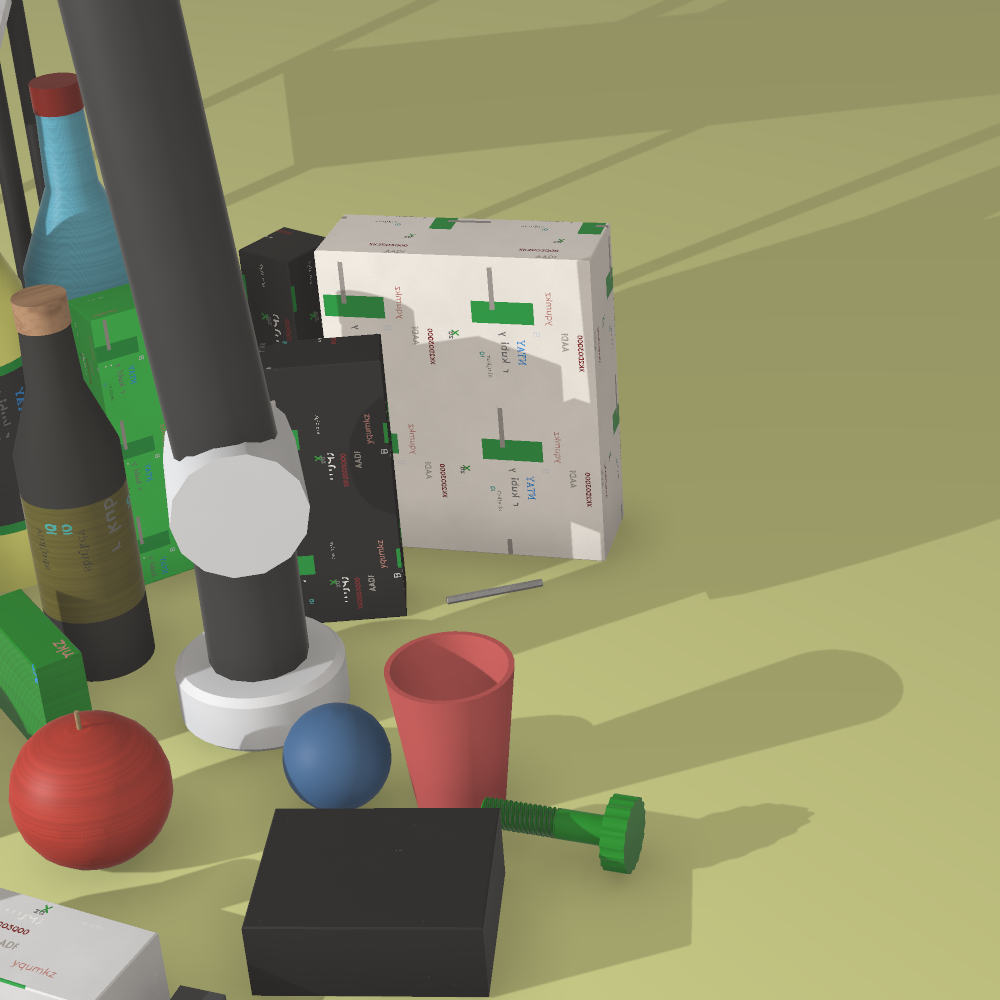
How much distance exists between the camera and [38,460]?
4.009 ft

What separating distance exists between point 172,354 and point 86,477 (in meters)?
0.14

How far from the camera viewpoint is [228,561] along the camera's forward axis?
116.1cm

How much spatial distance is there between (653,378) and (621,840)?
56.5cm

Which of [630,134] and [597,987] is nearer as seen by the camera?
[597,987]

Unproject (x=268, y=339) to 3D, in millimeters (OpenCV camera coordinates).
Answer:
(-144, -100, 1380)

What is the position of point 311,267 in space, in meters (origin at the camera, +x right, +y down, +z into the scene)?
(-0.115, -0.142, 1.357)

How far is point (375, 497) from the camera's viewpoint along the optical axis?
4.221 feet

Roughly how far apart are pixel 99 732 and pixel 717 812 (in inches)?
12.46

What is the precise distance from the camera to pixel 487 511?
4.495 ft

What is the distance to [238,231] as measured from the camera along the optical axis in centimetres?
188.3

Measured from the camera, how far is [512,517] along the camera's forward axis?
4.487ft

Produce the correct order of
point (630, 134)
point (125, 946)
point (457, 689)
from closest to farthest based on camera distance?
point (125, 946), point (457, 689), point (630, 134)

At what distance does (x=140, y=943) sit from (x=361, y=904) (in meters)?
0.10

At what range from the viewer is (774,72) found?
7.046 ft

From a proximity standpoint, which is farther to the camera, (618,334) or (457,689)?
(618,334)

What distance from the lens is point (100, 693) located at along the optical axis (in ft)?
4.19
